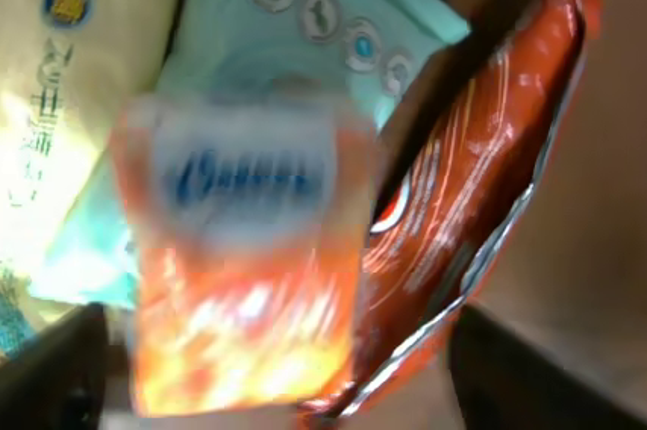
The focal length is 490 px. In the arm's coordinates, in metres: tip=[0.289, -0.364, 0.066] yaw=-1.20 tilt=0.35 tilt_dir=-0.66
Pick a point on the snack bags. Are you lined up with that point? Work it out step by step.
Snack bags: at (31, 112)
Where the gripper would land: (262, 315)
Gap right in the picture ≈ -0.045 m
Gap up in the picture ≈ 0.037 m
Picture right, in the arm's axes = (cos(yaw), sin(yaw)) = (cos(-1.20), sin(-1.20)) = (0.362, -0.932)
Picture up, in the arm's axes = (-sin(yaw), cos(yaw)) = (0.932, 0.362)
Move = gap right × picture right + gap up × picture up = -0.045 × (0.362, -0.932) + 0.037 × (0.932, 0.362) = (0.018, 0.055) m
Goal = tip + move = (0.289, -0.364) + (0.018, 0.055) = (0.307, -0.309) m
Distance to move = √(0.018² + 0.055²) = 0.058 m
Lined up (within 0.02 m)? 0.058 ≥ 0.02, so no
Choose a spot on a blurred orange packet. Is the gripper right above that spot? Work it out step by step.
Blurred orange packet: at (243, 264)
Where the gripper would land: (262, 315)
Gap right in the picture ≈ -0.003 m
Gap up in the picture ≈ 0.011 m
Picture right, in the arm's axes = (cos(yaw), sin(yaw)) = (cos(-1.20), sin(-1.20)) = (0.362, -0.932)
Picture up, in the arm's axes = (-sin(yaw), cos(yaw)) = (0.932, 0.362)
Move = gap right × picture right + gap up × picture up = -0.003 × (0.362, -0.932) + 0.011 × (0.932, 0.362) = (0.009, 0.007) m
Goal = tip + move = (0.289, -0.364) + (0.009, 0.007) = (0.298, -0.357) m
Distance to move = √(0.009² + 0.007²) = 0.011 m
Lined up (within 0.02 m)? 0.011 < 0.02, so yes
